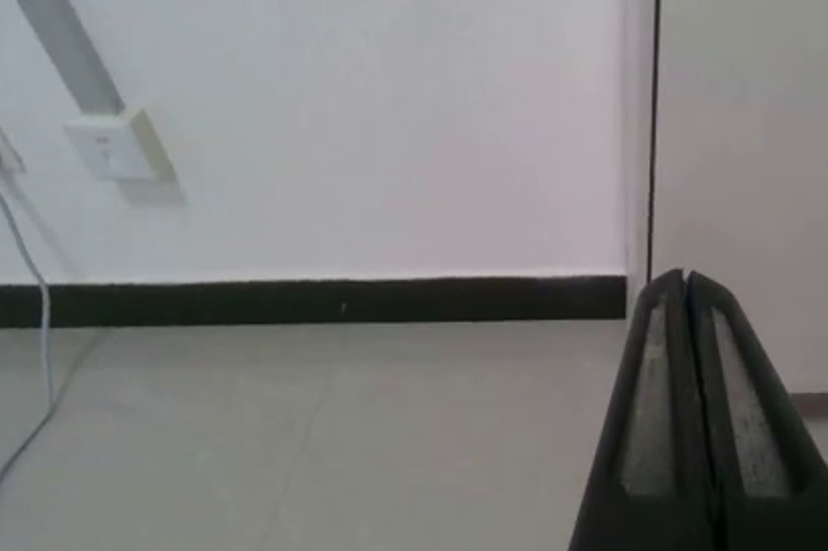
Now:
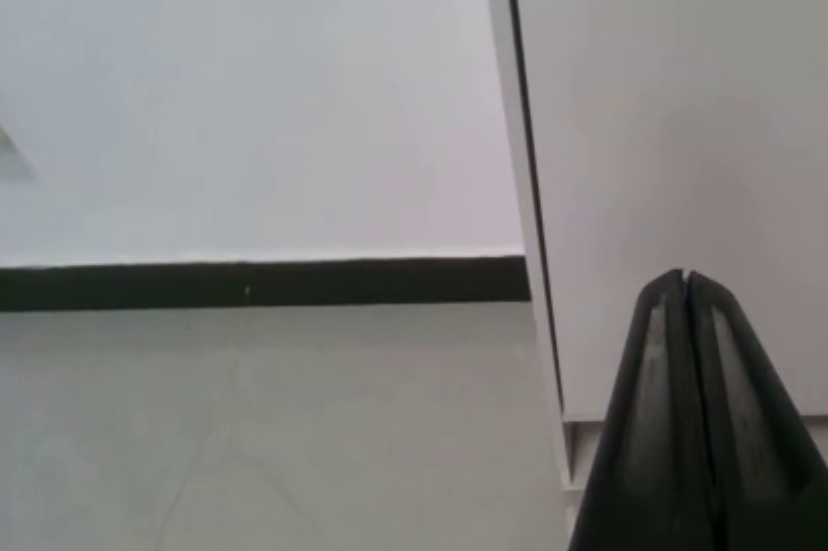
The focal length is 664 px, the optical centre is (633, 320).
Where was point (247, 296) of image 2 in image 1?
[348, 311]
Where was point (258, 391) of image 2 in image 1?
[359, 392]
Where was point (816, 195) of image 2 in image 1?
out of view
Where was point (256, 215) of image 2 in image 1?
[367, 236]
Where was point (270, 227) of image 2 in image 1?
[377, 248]
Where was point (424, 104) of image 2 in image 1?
[525, 140]
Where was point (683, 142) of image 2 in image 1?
[777, 142]
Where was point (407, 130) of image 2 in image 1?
[509, 162]
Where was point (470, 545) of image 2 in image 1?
[559, 519]
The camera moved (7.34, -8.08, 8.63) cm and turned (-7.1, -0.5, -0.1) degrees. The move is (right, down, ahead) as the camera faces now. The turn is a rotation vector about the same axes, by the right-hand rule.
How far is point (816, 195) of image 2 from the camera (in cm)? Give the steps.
Match in image 1: out of view, so can't triangulate
Estimated depth: about 35.1 cm
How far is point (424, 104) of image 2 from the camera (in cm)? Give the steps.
Match in image 1: (525, 140)
Lens distortion: small
Corrected for the turn = (525, 140) rotated by (7.1, 0.5, 0.1) degrees = (527, 48)
Disparity in x = 527 - 424 = 103 px
Pixels from centre = 527 - 633 = -106 px
Depth = (focal length * move right - pixels from centre * move ahead) / disparity = (664 * 7.34 - (-106) * 8.63) / 103 = (4873.76 - (-914.78)) / 103 = 5788.54 / 103 = 56.2 cm
